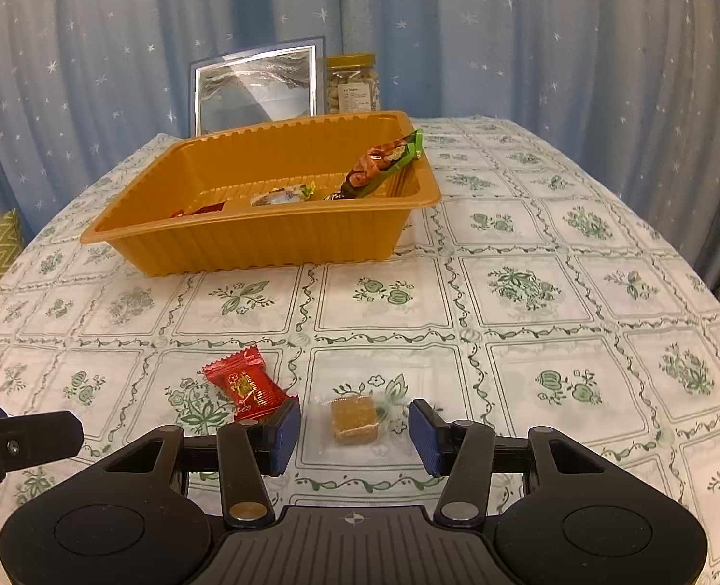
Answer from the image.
- Give me the range from the camera to the green-edged bar seen at (384, 165). (Unit: meters)
- Roughly 0.253 metres.
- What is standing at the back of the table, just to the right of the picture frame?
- A jar with a yellow lid
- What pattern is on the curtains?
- Small pale stars
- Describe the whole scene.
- A black two-fingered gripper reaches over a table covered with a patterned cloth, with a small tan cube in a clear wrapper between its fingers and a red wrapped sweet nearby. Behind them is an orange-yellow plastic tray holding a few wrapped snacks. A framed picture and a jar stand at the back, in front of blue curtains.
